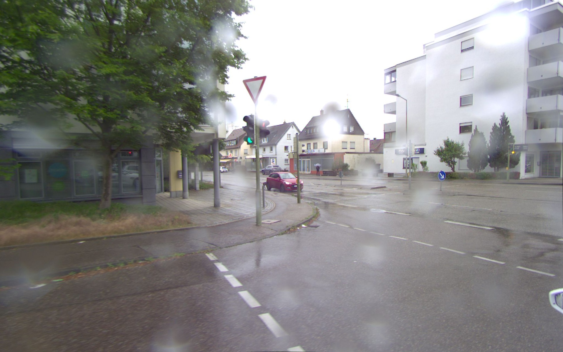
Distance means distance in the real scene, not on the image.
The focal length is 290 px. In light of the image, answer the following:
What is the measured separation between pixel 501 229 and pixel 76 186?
45.0 ft

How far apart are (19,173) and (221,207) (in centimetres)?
679

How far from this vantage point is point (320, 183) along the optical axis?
27419 mm

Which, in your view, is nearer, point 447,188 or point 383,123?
point 447,188

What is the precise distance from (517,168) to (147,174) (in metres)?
31.4

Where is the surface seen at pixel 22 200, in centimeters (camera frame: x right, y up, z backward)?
(-785, -63, -868)

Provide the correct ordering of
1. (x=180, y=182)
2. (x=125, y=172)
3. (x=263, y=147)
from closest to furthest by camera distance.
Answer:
(x=125, y=172) < (x=180, y=182) < (x=263, y=147)

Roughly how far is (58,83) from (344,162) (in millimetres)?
41611

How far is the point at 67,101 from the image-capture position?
19.7 feet

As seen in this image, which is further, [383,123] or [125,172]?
[383,123]

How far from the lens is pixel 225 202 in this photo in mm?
14237

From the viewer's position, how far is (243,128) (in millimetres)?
8347

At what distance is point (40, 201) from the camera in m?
9.14

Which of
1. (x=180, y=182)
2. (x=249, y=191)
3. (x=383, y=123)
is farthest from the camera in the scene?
(x=383, y=123)

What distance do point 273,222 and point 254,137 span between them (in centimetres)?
250

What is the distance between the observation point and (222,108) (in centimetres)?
1018

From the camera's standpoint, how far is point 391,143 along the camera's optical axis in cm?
4159

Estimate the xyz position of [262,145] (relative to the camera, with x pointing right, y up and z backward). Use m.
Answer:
(-5.04, 7.18, -66.96)

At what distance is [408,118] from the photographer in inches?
1535

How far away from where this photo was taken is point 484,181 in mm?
23806

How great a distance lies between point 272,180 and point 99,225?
17.7m

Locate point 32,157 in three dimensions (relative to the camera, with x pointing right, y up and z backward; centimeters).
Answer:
(-828, 66, -953)

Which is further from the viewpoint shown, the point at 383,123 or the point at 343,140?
the point at 343,140
